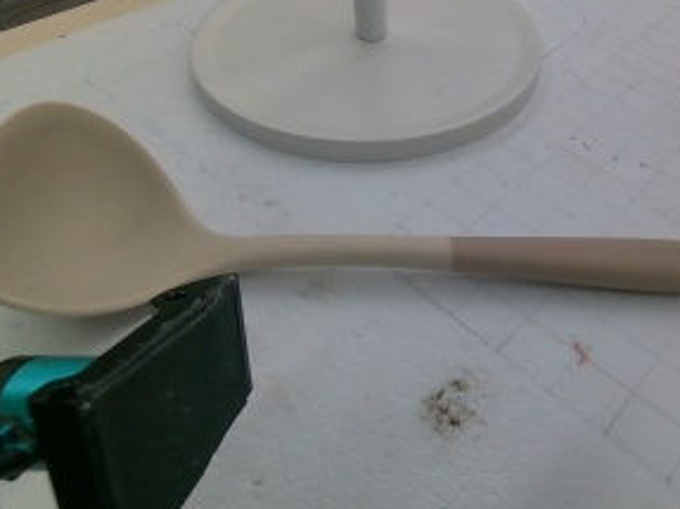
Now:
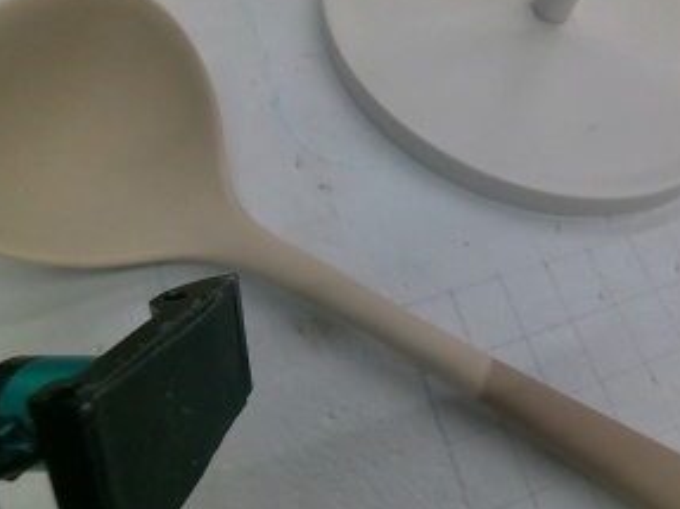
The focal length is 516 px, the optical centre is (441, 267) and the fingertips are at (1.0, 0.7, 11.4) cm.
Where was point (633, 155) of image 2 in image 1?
[476, 92]
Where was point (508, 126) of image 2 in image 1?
[381, 110]
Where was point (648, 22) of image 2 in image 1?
[442, 16]
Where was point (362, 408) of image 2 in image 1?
[376, 321]
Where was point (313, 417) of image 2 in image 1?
[342, 342]
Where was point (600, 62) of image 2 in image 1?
[423, 50]
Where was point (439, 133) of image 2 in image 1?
[335, 132]
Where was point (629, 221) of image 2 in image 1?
[498, 134]
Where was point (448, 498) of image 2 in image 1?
[470, 346]
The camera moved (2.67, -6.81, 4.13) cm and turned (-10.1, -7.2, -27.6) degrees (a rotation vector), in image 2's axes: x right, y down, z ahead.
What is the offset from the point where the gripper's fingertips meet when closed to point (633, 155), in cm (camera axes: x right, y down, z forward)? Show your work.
Match in image 1: (476, 92)
Lens distortion: small
Without the rotation = (476, 92) rotated by (10.1, 7.2, 27.6) degrees = (654, 38)
Disparity in y = 38 - 155 = -117 px
Pixels from centre = 38 - 267 = -229 px
Depth = (focal length × move down - pixels from centre × move ahead) / disparity = (516 × (-6.81) - (-229) × 4.13) / (-117) = (-3513.96 - (-945.77)) / (-117) = -2568.19 / (-117) = 22.0 cm
Right of the camera = (x - centre x) × depth / focal length = (633 - 441) × 22.0 / 516 = 8.2 cm
Down from the camera = (y - centre y) × depth / focal length = (155 - 267) × 22.0 / 516 = -4.8 cm
From the fingertips = (right, down, depth) - fingertips = (8.2, -4.8, 22.0) - (1.0, 0.7, 11.4) = (7.2, -5.5, 10.6) cm
Between the fingers? no
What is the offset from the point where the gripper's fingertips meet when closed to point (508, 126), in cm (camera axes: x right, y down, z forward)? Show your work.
Match in image 1: (381, 110)
Lens distortion: small
Without the rotation = (381, 110) rotated by (10.1, 7.2, 27.6) degrees = (550, 12)
Disparity in y = 12 - 126 = -114 px
Pixels from centre = 12 - 267 = -255 px
Depth = (focal length × move down - pixels from centre × move ahead) / disparity = (516 × (-6.81) - (-255) × 4.13) / (-114) = (-3513.96 - (-1053.15)) / (-114) = -2460.81 / (-114) = 21.6 cm
Right of the camera = (x - centre x) × depth / focal length = (508 - 441) × 21.6 / 516 = 2.8 cm
Down from the camera = (y - centre y) × depth / focal length = (126 - 267) × 21.6 / 516 = -5.9 cm
From the fingertips = (right, down, depth) - fingertips = (2.8, -5.9, 21.6) - (1.0, 0.7, 11.4) = (1.8, -6.6, 10.2) cm
Between the fingers? no
